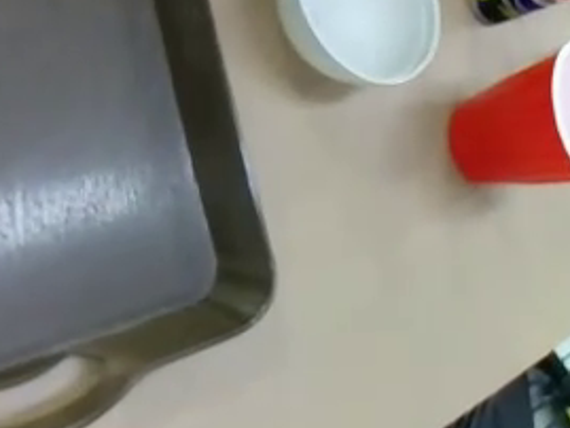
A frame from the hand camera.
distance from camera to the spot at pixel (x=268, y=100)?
Roughly 468mm
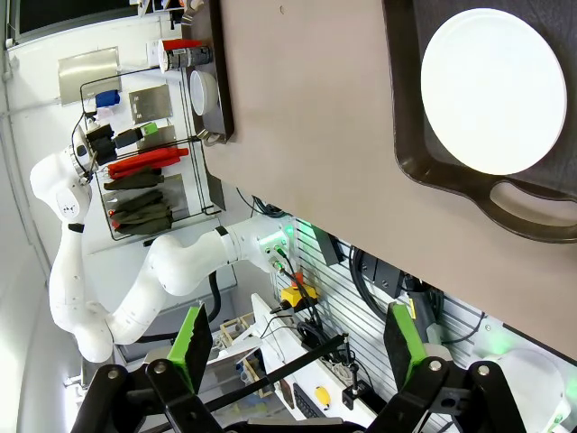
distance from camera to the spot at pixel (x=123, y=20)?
Roughly 3236mm
